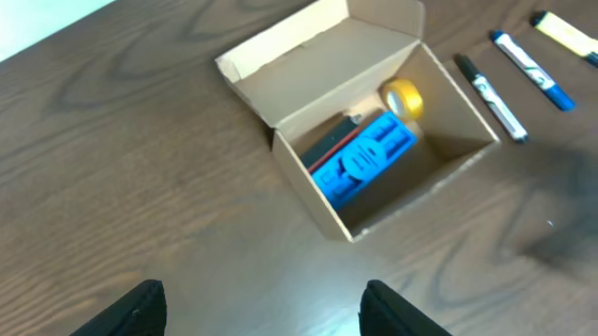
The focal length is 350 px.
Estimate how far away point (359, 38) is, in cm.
42.5
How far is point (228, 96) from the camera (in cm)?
47.0
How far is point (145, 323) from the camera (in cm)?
8.1
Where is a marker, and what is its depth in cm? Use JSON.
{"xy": [526, 63], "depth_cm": 46.3}
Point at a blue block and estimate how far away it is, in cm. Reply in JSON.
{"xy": [359, 161], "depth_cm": 42.4}
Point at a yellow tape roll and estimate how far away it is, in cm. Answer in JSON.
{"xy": [402, 99], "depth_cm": 42.5}
